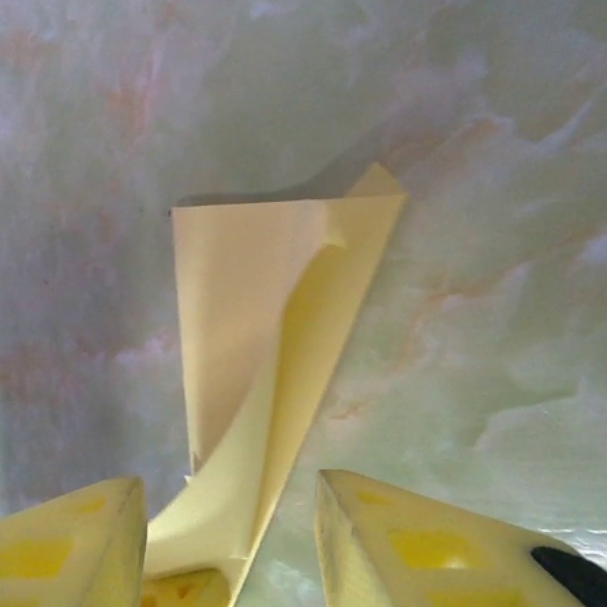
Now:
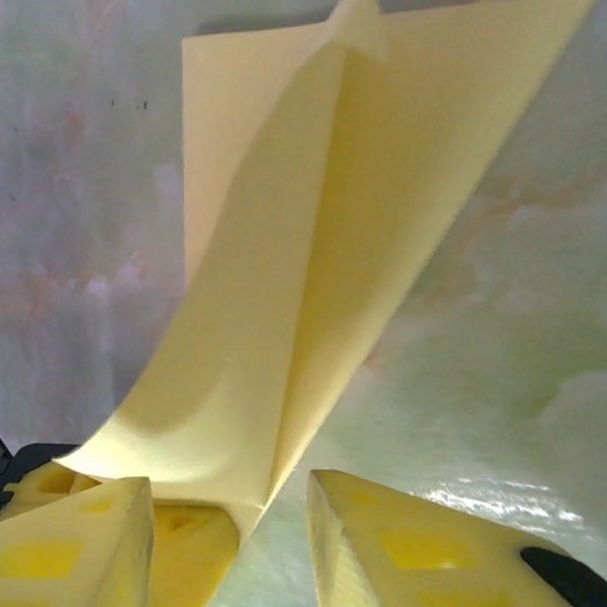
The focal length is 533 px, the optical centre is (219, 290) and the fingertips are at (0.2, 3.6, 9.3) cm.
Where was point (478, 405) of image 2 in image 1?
[433, 439]
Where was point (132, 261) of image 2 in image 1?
[159, 335]
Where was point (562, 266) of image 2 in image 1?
[479, 336]
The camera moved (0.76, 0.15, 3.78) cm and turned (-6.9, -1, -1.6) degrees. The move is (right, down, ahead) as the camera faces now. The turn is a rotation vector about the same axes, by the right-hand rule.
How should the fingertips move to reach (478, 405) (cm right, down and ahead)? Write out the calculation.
Match in image 1: (433, 439)
Lens distortion: small
Without the rotation = (433, 439) rotated by (6.9, 1, 1.6) degrees = (435, 378)
Disparity in x = 435 - 478 = -43 px
Pixels from centre = 435 - 219 = 216 px
Depth = (focal length × move right - pixels from centre × move ahead) / disparity = (533 × 0.76 - 216 × 3.78) / (-43) = (405.08 - 816.48) / (-43) = -411.4 / (-43) = 9.6 cm
Right of the camera = (x - centre x) × depth / focal length = (478 - 219) × 9.6 / 533 = 4.7 cm
Down from the camera = (y - centre y) × depth / focal length = (405 - 290) × 9.6 / 533 = 2.1 cm
From the fingertips = (right, down, depth) - fingertips = (4.7, 2.1, 9.6) - (0.2, 3.6, 9.3) = (4.5, -1.5, 0.3) cm
Would the fingertips close on that exact spot? maybe
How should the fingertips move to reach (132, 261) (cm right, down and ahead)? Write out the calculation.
Match in image 1: (159, 335)
Lens distortion: small
Without the rotation = (159, 335) rotated by (6.9, 1, 1.6) degrees = (168, 269)
Disparity in x = 168 - 132 = 36 px
Pixels from centre = 168 - 219 = -51 px
Depth = (focal length × move right - pixels from centre × move ahead) / disparity = (533 × 0.76 - (-51) × 3.78) / 36 = (405.08 - (-192.78)) / 36 = 597.86 / 36 = 16.6 cm
Right of the camera = (x - centre x) × depth / focal length = (132 - 219) × 16.6 / 533 = -2.7 cm
Down from the camera = (y - centre y) × depth / focal length = (261 - 290) × 16.6 / 533 = -0.9 cm
From the fingertips = (right, down, depth) - fingertips = (-2.7, -0.9, 16.6) - (0.2, 3.6, 9.3) = (-2.9, -4.5, 7.3) cm
Would the fingertips close on that exact spot? no
